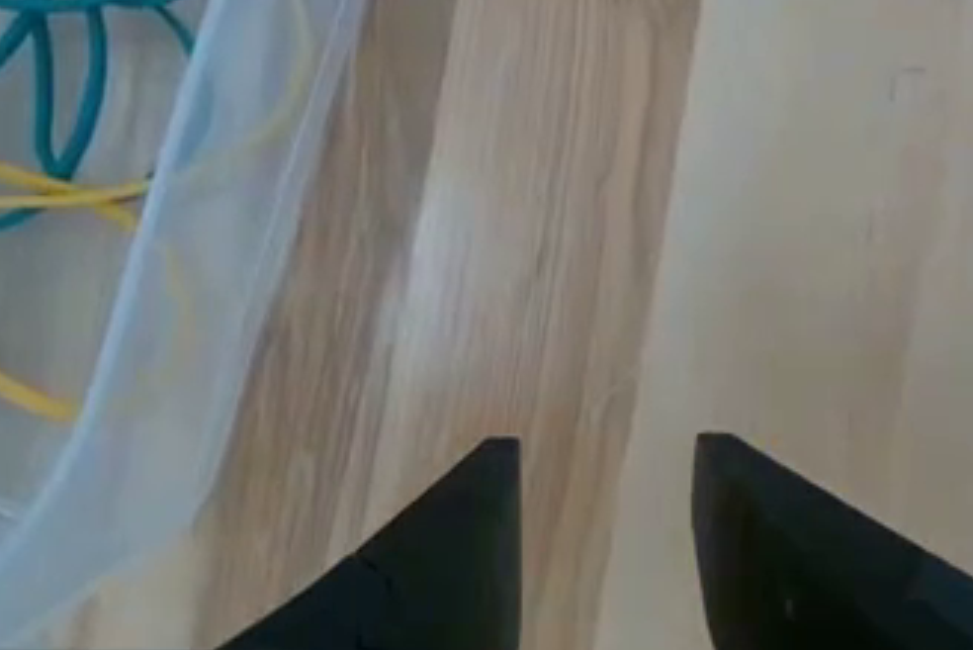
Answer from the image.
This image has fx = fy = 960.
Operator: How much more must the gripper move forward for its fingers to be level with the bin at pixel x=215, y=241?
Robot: 7.6 centimeters
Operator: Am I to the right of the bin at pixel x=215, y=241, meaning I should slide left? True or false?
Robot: True
